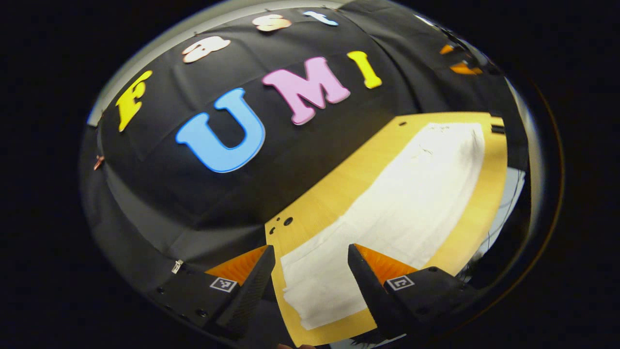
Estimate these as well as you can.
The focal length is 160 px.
Question: Identify whichever of point (303, 143) and point (274, 271) lies farther from the camera.
Answer: point (303, 143)

Question: Point (308, 249) and point (416, 273): which one is nearer to the camera?
Answer: point (416, 273)

Question: How far away does point (426, 259) sit from the point where this was shot?
Answer: about 20.0 centimeters

Question: What's the depth to point (364, 262)?
Answer: about 9.6 centimeters

Question: What's the depth of point (246, 188) in this frame?
Answer: about 63.7 centimeters

